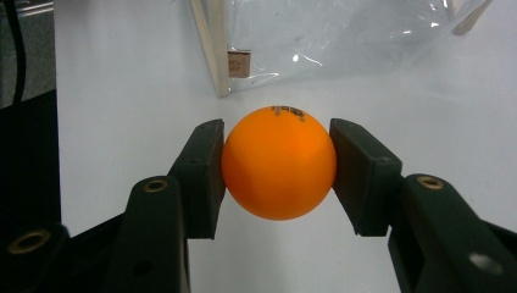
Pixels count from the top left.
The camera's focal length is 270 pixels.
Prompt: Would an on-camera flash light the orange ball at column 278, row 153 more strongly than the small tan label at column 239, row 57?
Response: Yes.

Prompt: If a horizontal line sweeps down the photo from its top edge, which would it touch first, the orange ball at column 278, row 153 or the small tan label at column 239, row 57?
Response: The small tan label.

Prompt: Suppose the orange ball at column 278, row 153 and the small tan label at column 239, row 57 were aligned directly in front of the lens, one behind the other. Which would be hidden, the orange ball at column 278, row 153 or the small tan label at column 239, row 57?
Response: The small tan label.

